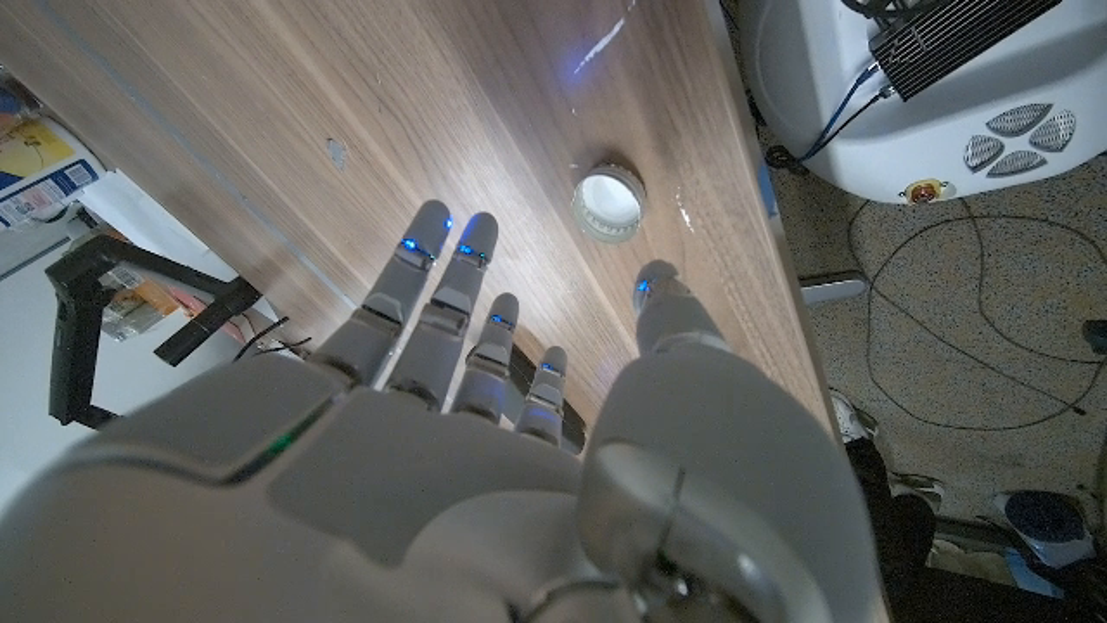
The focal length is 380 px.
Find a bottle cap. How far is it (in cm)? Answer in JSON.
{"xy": [609, 198], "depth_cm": 19.6}
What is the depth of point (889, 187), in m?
0.59
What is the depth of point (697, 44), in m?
0.15
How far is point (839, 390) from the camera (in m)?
1.34
